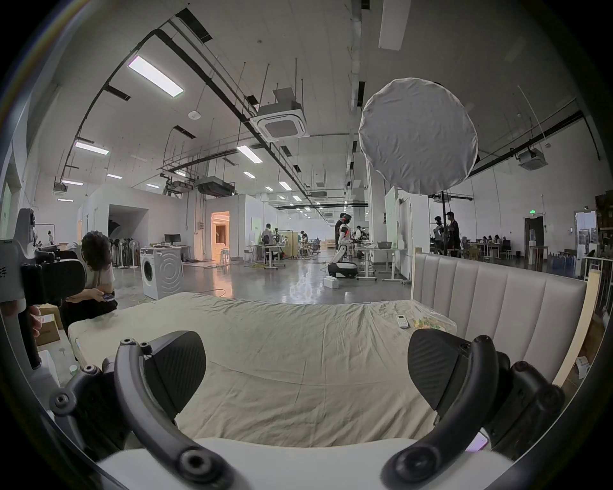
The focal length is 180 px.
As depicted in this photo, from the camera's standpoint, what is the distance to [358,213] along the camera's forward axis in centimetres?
727.8

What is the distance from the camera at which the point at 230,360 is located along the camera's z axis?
564mm

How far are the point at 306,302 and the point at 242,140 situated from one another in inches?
245.54

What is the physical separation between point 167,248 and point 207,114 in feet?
16.249

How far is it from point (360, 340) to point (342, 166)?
8304 mm

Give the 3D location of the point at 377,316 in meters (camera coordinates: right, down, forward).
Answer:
(0.414, 0.416, 0.955)

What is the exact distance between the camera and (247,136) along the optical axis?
5759 millimetres

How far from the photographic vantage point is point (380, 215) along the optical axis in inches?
227.18

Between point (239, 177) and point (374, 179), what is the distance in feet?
20.024

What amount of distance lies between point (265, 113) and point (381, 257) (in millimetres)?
5092

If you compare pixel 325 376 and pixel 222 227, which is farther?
pixel 222 227

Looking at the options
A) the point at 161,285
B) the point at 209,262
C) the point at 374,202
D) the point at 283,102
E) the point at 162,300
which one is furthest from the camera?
the point at 209,262

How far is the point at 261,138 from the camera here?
4204 mm

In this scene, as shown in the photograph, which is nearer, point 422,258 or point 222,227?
point 422,258

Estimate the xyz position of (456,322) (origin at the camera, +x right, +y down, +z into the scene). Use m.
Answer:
(0.663, 0.340, 0.571)

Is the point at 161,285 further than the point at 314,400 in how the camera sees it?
Yes

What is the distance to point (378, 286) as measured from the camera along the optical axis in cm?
328.0

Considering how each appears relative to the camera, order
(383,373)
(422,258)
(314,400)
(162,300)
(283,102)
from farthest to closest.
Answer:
(283,102) > (162,300) > (422,258) > (383,373) > (314,400)

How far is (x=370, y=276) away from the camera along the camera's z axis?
4.245 m

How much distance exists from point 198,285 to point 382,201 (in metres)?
6.022

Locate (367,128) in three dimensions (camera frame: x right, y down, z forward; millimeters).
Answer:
(428, -825, 1061)

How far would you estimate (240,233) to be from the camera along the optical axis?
722.9 centimetres

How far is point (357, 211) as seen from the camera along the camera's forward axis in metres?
7.321
